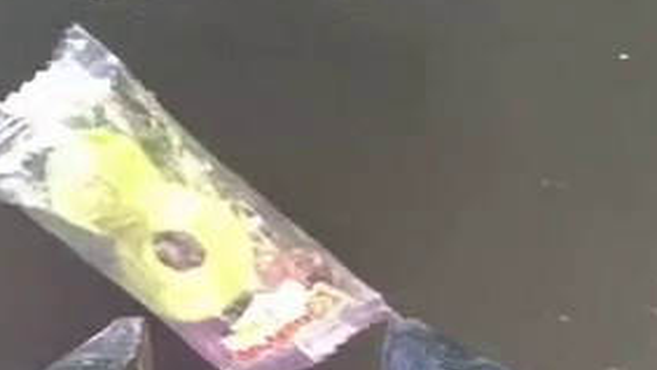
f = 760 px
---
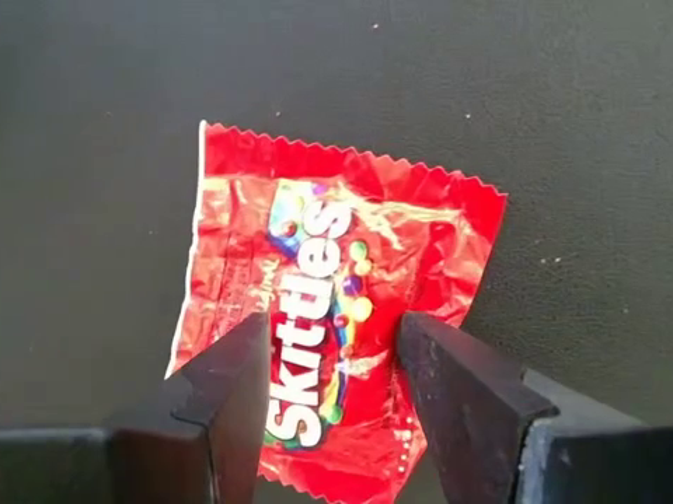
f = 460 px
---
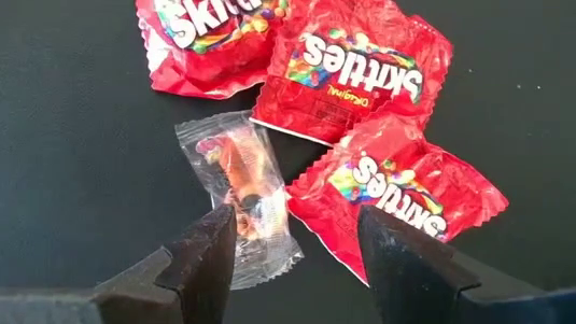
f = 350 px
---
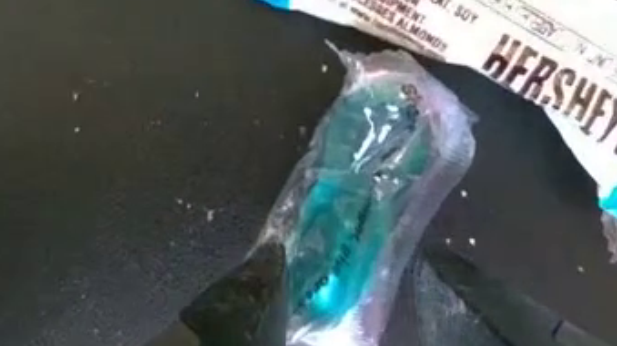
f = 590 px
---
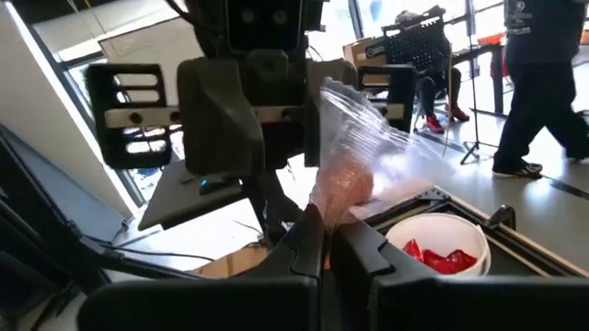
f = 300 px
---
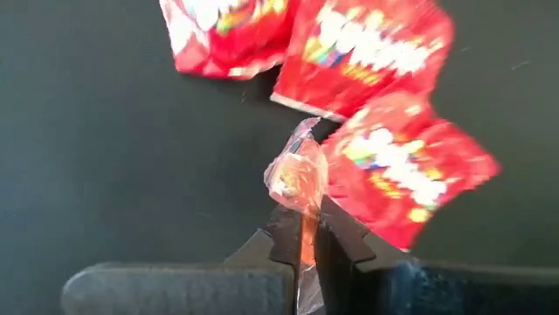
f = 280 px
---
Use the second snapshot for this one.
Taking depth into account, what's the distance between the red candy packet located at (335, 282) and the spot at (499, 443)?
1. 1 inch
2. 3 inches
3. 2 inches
3
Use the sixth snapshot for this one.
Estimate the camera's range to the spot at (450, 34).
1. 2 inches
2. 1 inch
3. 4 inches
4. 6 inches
4
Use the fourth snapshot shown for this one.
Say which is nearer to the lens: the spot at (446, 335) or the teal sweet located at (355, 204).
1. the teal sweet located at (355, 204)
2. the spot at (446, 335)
2
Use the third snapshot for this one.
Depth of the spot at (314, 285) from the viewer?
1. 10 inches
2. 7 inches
2
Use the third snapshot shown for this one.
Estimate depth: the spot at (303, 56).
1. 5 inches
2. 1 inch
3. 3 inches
1
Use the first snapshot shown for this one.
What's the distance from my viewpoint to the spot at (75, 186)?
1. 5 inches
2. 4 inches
1
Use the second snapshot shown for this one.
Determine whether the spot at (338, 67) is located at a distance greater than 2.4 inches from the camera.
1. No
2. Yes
2
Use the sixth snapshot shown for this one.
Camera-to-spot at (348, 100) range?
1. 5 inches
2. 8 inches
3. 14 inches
1
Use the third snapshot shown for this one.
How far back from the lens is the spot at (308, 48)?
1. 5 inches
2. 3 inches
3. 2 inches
1
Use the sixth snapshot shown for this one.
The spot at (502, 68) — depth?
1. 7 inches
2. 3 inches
1
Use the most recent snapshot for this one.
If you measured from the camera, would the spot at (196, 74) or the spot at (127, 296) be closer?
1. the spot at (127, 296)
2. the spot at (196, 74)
1
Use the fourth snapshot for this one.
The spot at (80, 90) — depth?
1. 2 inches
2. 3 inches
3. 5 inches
3
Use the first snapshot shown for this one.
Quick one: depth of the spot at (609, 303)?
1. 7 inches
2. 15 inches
1
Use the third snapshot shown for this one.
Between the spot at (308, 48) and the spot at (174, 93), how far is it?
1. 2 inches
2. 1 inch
1
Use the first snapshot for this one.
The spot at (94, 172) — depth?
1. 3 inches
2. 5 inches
2
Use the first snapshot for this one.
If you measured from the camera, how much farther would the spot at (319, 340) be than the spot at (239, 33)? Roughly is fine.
1 inch
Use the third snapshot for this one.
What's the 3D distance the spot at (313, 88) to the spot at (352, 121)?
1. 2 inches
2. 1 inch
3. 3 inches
2
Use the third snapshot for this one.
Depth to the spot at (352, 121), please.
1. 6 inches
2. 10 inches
1
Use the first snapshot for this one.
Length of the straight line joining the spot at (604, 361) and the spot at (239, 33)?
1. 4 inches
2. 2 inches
1
